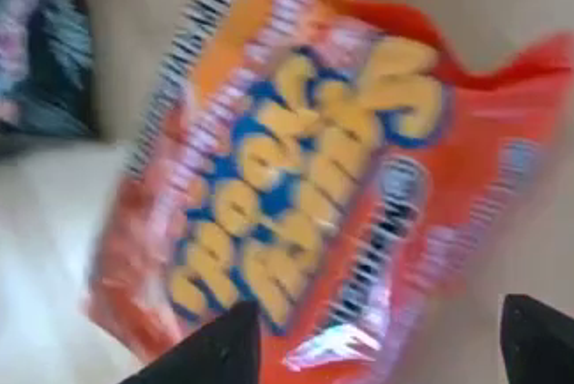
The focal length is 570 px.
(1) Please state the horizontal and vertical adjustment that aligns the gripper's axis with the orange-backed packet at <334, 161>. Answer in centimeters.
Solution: 0.9 centimeters left, 2.3 centimeters up
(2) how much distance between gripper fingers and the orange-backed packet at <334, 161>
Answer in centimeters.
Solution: 4.3 centimeters
